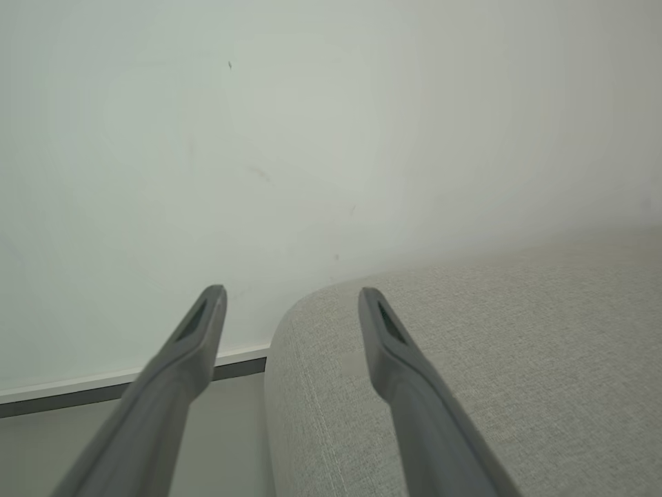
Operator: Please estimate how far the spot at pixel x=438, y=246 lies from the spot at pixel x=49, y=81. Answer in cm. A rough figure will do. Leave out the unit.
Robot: 71
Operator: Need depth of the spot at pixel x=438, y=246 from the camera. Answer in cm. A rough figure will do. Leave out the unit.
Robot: 72
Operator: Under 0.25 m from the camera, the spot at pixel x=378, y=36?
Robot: no
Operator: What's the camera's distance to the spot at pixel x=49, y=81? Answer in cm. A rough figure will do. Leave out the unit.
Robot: 43
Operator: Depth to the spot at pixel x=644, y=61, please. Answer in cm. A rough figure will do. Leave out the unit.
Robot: 67
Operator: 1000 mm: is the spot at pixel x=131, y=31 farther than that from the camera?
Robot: no
